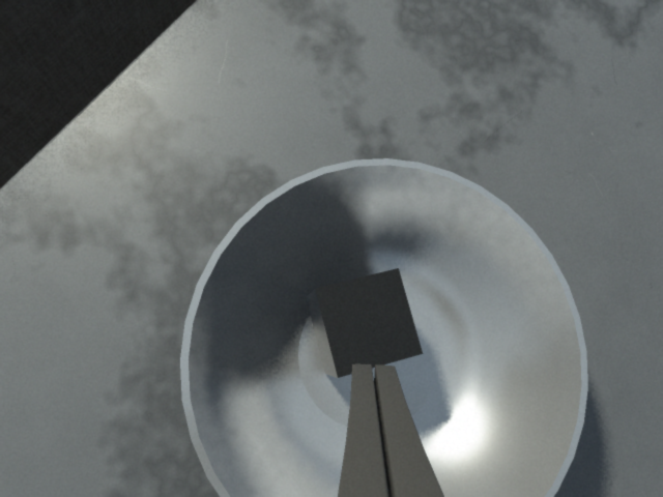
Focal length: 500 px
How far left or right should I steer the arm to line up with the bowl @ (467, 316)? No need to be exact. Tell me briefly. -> Close to 0.06 m right.
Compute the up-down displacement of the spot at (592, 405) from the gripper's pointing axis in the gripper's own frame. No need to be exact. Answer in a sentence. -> Moving 0.08 m down aligns it.
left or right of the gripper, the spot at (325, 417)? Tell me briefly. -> Left, judging by the image.
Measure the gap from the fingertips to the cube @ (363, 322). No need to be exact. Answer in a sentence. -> The fingertips are 0.08 m from the cube @ (363, 322).
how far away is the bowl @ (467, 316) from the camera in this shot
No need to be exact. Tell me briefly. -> 0.25 m or so.
